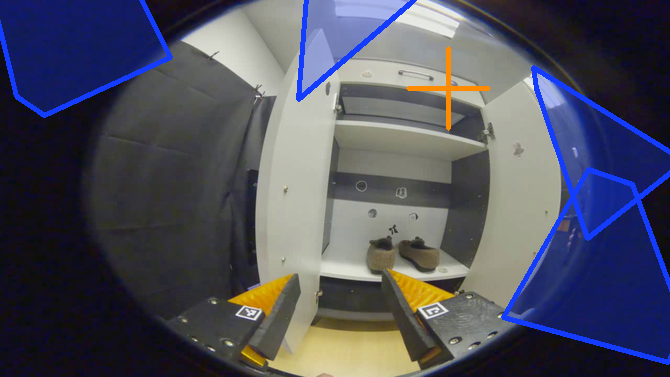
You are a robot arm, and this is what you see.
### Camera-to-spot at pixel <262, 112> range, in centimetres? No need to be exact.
104 centimetres

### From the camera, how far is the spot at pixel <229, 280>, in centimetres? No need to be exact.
80 centimetres

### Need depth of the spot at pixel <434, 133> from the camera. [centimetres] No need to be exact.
36 centimetres

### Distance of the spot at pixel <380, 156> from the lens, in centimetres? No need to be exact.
65 centimetres

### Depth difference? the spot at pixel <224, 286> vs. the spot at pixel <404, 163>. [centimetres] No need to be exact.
11 centimetres

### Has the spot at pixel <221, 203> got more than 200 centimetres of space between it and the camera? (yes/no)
No

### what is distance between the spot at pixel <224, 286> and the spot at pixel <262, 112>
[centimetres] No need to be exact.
141 centimetres

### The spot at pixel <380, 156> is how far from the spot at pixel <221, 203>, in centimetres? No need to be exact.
93 centimetres

